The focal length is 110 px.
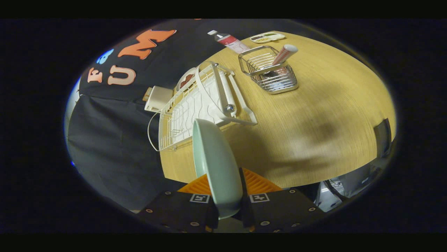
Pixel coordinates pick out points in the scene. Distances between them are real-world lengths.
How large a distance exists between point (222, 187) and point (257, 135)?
0.180m

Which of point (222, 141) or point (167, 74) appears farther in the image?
point (167, 74)

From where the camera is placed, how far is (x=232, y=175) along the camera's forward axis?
3.49 inches

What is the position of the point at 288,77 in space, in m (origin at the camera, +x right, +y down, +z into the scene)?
(0.122, -0.119, 0.177)

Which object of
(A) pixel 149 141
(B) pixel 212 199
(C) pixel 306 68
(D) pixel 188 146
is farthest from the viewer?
(A) pixel 149 141

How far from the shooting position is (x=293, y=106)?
0.190 metres

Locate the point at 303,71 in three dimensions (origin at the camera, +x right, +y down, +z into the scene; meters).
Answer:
(0.166, -0.147, 0.174)

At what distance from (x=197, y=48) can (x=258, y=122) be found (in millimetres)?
592

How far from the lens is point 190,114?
1.362 feet

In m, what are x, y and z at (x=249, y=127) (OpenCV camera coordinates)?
(0.051, -0.007, 0.255)

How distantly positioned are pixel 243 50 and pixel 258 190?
412 mm

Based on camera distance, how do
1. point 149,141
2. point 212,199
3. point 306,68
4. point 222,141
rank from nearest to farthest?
point 212,199 → point 222,141 → point 306,68 → point 149,141

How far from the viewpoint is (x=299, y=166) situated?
0.174 m

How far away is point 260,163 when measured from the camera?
0.755 feet

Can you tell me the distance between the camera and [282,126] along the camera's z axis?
0.666ft

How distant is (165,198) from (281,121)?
22.3 centimetres

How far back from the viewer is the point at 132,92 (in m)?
0.658

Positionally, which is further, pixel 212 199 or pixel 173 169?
pixel 173 169

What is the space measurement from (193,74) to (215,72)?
1.141 feet

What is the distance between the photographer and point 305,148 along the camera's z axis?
0.170m

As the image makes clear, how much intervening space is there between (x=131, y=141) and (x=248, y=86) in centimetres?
118.2

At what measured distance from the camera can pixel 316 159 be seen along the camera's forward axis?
0.153m

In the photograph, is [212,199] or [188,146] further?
[188,146]
